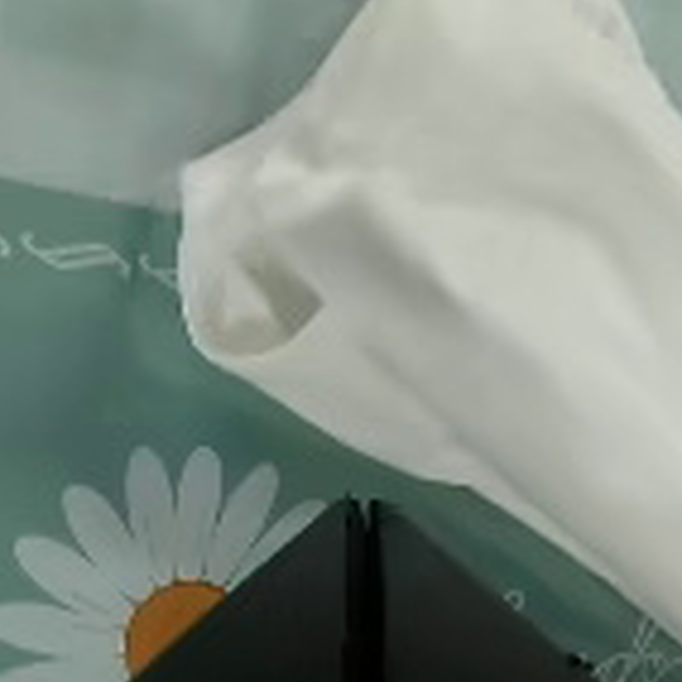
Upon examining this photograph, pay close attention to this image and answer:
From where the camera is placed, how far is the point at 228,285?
0.36 metres

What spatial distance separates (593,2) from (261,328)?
182 millimetres

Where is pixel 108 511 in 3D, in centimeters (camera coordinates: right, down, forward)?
(-6.9, 5.0, 34.2)

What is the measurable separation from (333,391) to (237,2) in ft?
0.42

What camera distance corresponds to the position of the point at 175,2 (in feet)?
1.19

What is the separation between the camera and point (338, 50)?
384 millimetres

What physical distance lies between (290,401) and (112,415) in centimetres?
5.7

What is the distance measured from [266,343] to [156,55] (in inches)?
3.74

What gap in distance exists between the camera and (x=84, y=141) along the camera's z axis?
347 mm

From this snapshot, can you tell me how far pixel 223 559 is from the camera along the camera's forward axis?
0.35m

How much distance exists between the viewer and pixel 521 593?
1.319 feet

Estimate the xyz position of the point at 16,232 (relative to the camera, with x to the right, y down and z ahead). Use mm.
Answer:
(-93, -31, 336)

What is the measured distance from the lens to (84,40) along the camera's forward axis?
34.9 cm

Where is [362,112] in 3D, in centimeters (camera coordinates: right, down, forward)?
(0.7, -7.5, 37.8)

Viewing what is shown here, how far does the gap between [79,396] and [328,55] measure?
13.9 cm

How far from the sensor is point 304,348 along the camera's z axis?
0.37 metres

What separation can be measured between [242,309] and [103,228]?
49 mm

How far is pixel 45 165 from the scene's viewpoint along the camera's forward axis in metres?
0.34
